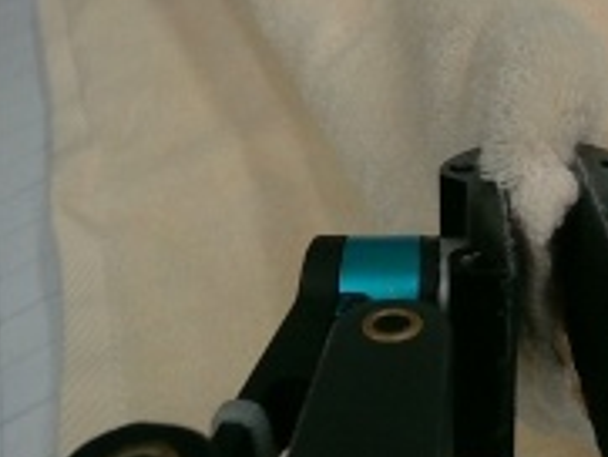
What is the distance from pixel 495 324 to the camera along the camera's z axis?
0.250 ft

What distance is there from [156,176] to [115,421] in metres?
0.094

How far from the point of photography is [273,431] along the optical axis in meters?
0.072

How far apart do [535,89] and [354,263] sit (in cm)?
5.3

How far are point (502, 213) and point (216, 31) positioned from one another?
10.27 inches

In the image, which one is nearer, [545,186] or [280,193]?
[545,186]

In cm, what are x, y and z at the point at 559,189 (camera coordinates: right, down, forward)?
(3.4, -0.5, 9.3)

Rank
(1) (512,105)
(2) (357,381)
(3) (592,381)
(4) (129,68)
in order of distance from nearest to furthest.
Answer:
1. (2) (357,381)
2. (3) (592,381)
3. (1) (512,105)
4. (4) (129,68)

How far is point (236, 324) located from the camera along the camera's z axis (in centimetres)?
23.0

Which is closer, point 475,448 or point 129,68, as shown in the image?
point 475,448

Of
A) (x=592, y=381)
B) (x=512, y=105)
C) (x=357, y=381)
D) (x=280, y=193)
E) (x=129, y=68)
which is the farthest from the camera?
(x=129, y=68)

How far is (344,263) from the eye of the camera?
0.086 m

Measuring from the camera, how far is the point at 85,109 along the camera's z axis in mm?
329

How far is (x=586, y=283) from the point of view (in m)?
0.086

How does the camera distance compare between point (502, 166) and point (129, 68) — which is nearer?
point (502, 166)

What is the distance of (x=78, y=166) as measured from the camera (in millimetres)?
307

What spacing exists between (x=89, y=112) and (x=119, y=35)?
1.98 inches

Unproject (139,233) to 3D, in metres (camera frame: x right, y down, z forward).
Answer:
(-0.055, 0.001, 0.271)

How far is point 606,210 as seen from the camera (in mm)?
84

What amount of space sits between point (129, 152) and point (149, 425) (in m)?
0.246

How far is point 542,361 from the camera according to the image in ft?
0.323

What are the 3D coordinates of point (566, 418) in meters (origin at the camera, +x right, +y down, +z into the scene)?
(0.037, 0.027, 0.101)

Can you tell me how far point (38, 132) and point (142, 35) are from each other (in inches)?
2.43
